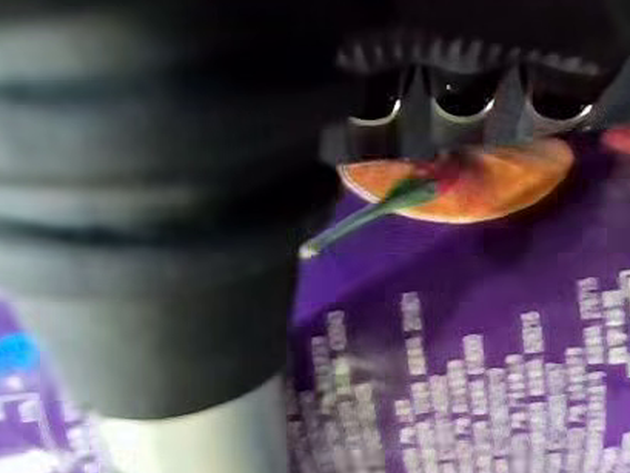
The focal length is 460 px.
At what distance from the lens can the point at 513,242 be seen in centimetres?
7.9

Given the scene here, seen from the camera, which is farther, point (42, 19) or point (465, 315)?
point (465, 315)

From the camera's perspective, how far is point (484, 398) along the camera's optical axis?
0.078 meters

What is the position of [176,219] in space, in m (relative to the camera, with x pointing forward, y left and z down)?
(0.050, 0.014, -0.002)

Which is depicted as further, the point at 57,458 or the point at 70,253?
the point at 57,458

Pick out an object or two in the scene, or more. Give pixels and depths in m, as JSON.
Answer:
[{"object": "purple cylindrical chips tube", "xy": [539, 369], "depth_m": 0.076}]

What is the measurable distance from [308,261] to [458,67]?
4.0 centimetres

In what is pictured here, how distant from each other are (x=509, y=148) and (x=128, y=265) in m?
0.072

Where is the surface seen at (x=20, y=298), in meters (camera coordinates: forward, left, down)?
(0.055, 0.032, 0.007)

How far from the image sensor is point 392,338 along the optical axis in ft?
0.261

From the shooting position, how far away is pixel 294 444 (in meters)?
0.084

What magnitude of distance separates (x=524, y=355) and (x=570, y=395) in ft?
0.038

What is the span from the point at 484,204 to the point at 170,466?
0.065 m

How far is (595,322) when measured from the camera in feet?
0.244

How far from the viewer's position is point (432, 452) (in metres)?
0.082

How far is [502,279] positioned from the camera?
0.254 ft

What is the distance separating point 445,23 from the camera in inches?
2.56

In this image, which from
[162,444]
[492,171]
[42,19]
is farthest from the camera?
[492,171]
